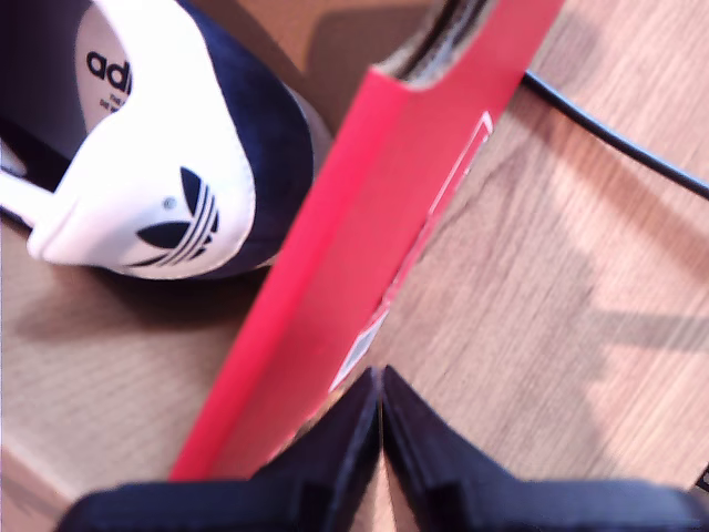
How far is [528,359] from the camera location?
17.2 cm

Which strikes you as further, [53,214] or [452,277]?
[452,277]

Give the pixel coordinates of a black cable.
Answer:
[619,141]

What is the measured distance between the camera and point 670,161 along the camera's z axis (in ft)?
0.504

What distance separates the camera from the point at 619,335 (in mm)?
163

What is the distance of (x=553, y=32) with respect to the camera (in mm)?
159

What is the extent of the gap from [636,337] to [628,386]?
0.016 meters

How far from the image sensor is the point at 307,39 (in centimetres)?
18.2

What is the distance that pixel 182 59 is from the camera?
9.8 cm

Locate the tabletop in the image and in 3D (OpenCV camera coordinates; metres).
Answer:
(554,311), at (0.063, 0.012, 0.168)

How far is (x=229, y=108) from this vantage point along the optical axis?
0.105m

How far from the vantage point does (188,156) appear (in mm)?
99

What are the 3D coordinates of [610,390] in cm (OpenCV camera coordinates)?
(8.0, 3.8, 16.6)

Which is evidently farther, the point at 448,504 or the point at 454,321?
the point at 454,321

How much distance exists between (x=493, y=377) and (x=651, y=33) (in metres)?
0.119

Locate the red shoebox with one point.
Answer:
(366,245)

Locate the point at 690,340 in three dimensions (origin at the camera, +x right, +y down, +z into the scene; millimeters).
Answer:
(101, 20, 157)

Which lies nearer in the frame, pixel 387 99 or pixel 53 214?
pixel 387 99

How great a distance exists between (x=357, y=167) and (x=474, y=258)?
116mm

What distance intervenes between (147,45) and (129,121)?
0.051 feet
